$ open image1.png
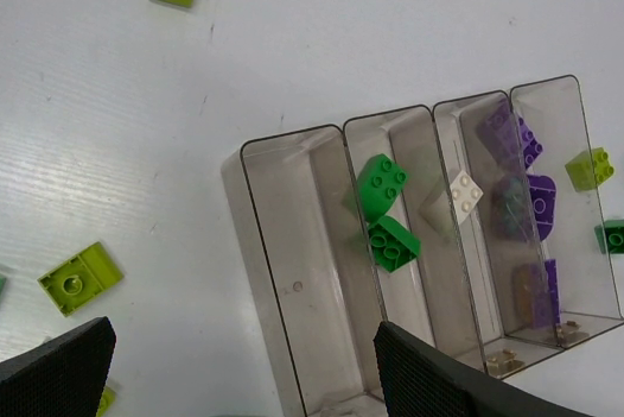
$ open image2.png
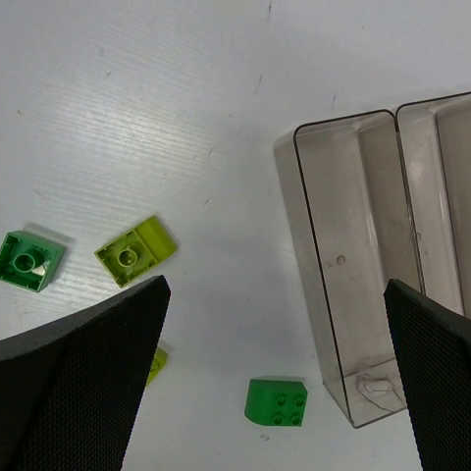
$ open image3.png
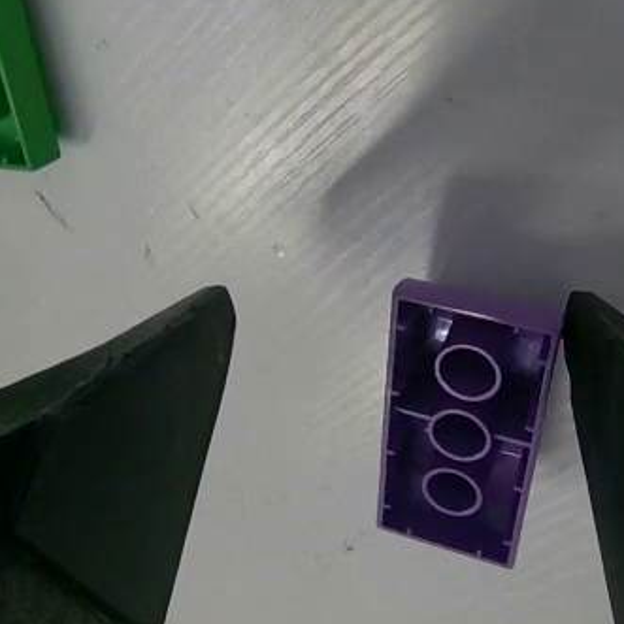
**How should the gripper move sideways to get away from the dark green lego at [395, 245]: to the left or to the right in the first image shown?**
left

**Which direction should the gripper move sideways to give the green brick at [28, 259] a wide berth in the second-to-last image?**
right

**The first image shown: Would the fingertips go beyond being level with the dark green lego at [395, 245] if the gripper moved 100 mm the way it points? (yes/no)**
no

